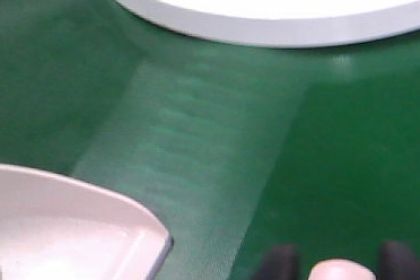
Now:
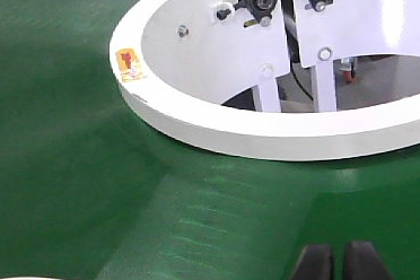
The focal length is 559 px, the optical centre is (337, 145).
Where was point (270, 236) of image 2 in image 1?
[259, 128]
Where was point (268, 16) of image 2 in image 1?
out of view
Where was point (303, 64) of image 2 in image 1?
out of view
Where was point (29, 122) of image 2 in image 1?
out of view
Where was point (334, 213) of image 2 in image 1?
[329, 104]
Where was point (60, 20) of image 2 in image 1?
out of view
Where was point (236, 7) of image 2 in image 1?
out of view
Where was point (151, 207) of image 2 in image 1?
[129, 96]
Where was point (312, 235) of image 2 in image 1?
[304, 127]
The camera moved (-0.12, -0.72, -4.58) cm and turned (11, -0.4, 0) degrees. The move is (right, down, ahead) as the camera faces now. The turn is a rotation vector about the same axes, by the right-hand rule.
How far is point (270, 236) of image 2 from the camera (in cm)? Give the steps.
Match in image 1: (259, 128)
Lens distortion: small
Without the rotation = (259, 128) rotated by (-11, 0.4, 0) degrees = (262, 236)
Parallax in x = 262 − 270 = -8 px, too small to triangulate
Estimated depth ≈ 49.5 cm
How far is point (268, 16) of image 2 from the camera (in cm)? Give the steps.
Match in image 1: out of view, so can't triangulate
Estimated depth ≈ 99.7 cm
